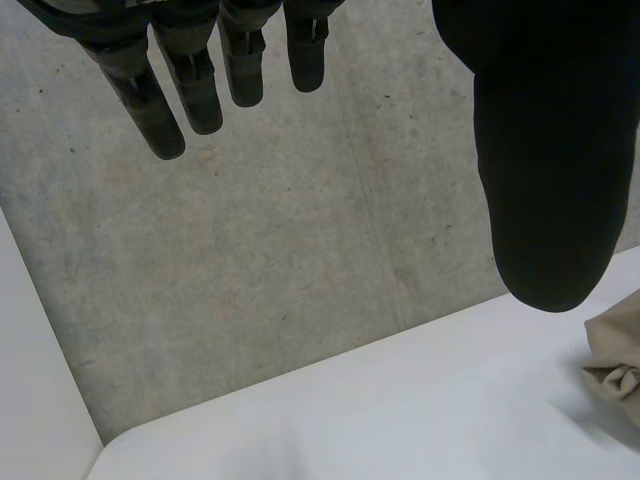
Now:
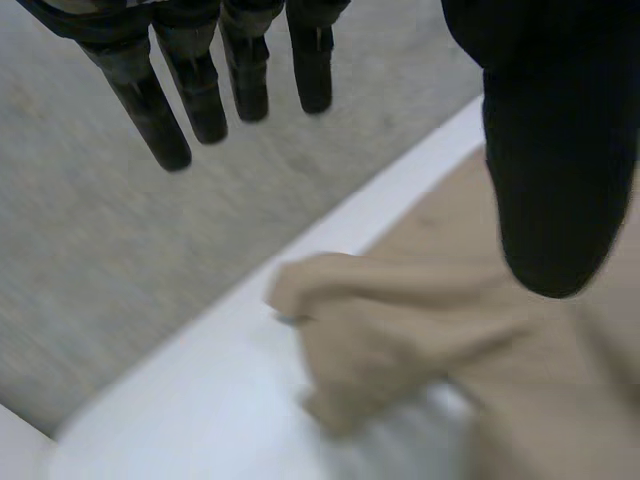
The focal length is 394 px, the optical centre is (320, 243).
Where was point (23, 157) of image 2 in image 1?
[189, 200]
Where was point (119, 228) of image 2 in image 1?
[235, 280]
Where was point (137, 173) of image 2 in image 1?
[268, 240]
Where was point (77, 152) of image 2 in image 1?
[230, 209]
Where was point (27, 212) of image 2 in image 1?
[172, 243]
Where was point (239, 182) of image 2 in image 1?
[347, 274]
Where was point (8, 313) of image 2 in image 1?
[120, 319]
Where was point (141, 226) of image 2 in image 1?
[252, 284]
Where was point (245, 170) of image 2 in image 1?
[356, 266]
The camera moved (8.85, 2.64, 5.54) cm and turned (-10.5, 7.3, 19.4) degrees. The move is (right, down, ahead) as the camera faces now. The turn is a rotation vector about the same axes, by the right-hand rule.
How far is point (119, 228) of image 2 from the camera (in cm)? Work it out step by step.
Match in image 1: (235, 280)
Lens distortion: small
With the camera's turn undone = (235, 280) rotated by (10.5, -7.3, -19.4) degrees = (188, 244)
Disparity in x = 188 - 119 = 69 px
Pixels from centre = 188 - 320 = -132 px
Depth = (focal length × move right - pixels from centre × move ahead) / disparity = (394 × 8.85 - (-132) × 5.54) / 69 = (3486.9 - (-731.28)) / 69 = 4218.18 / 69 = 61.1 cm
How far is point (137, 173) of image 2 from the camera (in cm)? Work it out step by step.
Match in image 1: (268, 240)
Lens distortion: small
With the camera's turn undone = (268, 240) rotated by (10.5, -7.3, -19.4) degrees = (205, 194)
Disparity in x = 205 - 137 = 68 px
Pixels from centre = 205 - 320 = -115 px
Depth = (focal length × move right - pixels from centre × move ahead) / disparity = (394 × 8.85 - (-115) × 5.54) / 68 = (3486.9 - (-637.1)) / 68 = 4124 / 68 = 60.6 cm
